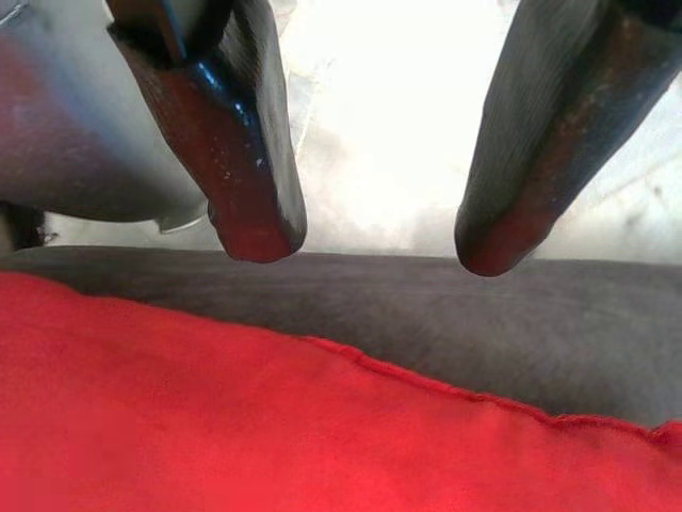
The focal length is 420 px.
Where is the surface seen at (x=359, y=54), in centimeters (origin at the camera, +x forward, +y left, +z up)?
(63.3, -2.4, 31.0)

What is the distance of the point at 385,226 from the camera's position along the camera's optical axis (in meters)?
0.659

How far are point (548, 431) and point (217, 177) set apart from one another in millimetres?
178

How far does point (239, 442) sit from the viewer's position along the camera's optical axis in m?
0.135

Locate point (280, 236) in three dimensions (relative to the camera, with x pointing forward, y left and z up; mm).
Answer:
(81, 12, 5)

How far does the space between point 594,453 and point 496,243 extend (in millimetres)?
141

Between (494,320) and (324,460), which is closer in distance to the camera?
(324,460)

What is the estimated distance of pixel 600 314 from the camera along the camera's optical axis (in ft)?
0.957

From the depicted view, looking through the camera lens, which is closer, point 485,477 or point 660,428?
point 485,477

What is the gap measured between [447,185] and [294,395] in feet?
1.868

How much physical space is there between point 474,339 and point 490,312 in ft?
0.090

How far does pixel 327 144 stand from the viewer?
0.636 meters

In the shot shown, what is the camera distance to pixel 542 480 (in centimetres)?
15.2

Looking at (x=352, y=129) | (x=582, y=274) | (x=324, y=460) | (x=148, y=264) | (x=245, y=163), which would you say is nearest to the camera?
(x=245, y=163)

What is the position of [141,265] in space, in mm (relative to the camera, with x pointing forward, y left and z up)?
(262, 127, -3)

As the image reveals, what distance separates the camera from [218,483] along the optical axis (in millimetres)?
124

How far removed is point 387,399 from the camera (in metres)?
0.168

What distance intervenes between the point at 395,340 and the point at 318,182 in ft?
1.401

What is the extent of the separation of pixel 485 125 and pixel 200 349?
0.456ft

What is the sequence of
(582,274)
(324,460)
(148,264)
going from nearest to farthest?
(324,460)
(148,264)
(582,274)

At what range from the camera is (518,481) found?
14.9cm

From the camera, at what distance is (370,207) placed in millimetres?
653

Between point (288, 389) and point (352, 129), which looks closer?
point (288, 389)
